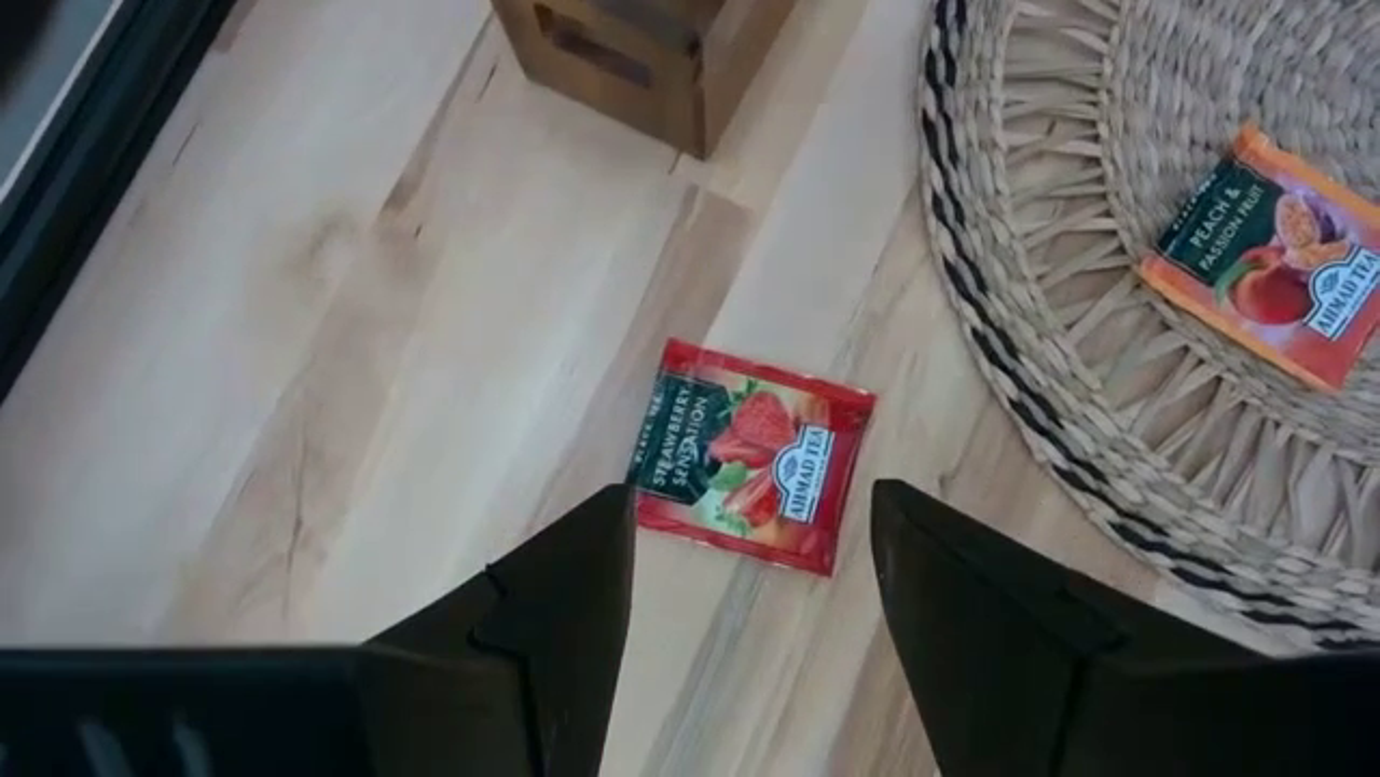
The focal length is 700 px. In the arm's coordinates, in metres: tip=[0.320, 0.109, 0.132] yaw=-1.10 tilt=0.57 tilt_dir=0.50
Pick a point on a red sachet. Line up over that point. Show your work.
Red sachet: at (747, 452)
Spot straight below the gripper: (735, 535)
Gap right in the picture ≈ 0.005 m
Gap up in the picture ≈ 0.028 m
Picture right, in the arm's axes = (cos(yaw), sin(yaw)) = (cos(-1.10), sin(-1.10)) = (0.454, -0.891)
Picture up, in the arm's axes = (-sin(yaw), cos(yaw)) = (0.891, 0.454)
Move = gap right × picture right + gap up × picture up = 0.005 × (0.454, -0.891) + 0.028 × (0.891, 0.454) = (0.027, 0.008) m
New position = tip + move = (0.320, 0.109) + (0.027, 0.008) = (0.347, 0.117) m
Distance to move = √(0.027² + 0.008²) = 0.028 m
Already lined up (within 0.02 m)? 0.028 ≥ 0.02, so no
